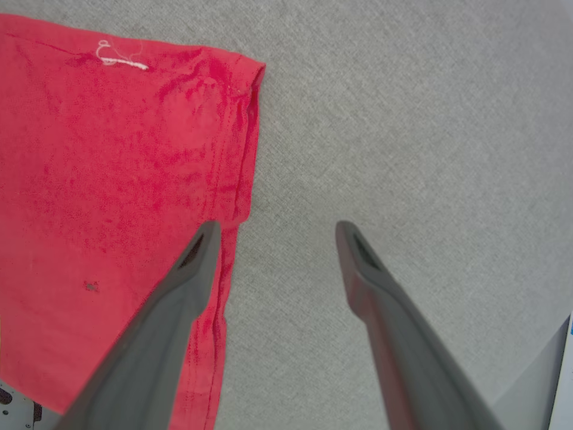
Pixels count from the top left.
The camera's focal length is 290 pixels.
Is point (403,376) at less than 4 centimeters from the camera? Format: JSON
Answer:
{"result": false}
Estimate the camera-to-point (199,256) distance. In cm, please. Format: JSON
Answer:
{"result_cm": 8.8}
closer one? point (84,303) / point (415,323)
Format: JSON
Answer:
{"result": "point (415,323)"}
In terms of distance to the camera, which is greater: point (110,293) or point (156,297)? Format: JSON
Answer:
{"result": "point (110,293)"}
